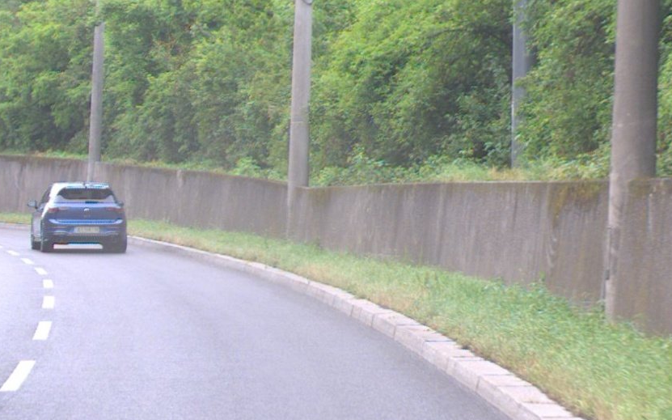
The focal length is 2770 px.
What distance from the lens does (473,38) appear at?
42469 millimetres

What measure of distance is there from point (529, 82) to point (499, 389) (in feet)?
69.7

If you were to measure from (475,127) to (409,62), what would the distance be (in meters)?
2.01

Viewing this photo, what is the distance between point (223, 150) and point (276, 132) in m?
9.06

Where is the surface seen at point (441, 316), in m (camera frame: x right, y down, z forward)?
(1.00, 1.00, 26.18)

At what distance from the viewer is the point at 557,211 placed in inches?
1098

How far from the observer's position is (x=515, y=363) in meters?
20.4

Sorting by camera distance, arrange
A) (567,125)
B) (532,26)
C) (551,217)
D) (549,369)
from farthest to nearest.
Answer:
(532,26)
(567,125)
(551,217)
(549,369)

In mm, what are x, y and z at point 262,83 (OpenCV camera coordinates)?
(-1810, -3067, 67963)

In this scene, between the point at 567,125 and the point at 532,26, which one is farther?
the point at 532,26

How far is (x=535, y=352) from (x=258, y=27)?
177ft

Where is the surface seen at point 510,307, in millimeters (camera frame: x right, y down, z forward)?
(1572, 864, 24847)

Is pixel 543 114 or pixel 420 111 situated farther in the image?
pixel 420 111

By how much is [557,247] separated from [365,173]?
835 inches

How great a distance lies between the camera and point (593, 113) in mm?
33923

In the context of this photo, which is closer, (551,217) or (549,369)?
(549,369)

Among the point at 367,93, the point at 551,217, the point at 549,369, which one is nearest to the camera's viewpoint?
the point at 549,369

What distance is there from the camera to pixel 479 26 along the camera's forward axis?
42327mm

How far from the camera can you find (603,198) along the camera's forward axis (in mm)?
25072

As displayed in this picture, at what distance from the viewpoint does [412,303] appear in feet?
95.2

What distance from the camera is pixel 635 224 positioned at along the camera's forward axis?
2302 centimetres

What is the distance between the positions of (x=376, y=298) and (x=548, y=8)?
7333 millimetres

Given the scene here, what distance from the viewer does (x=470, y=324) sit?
24.0 metres
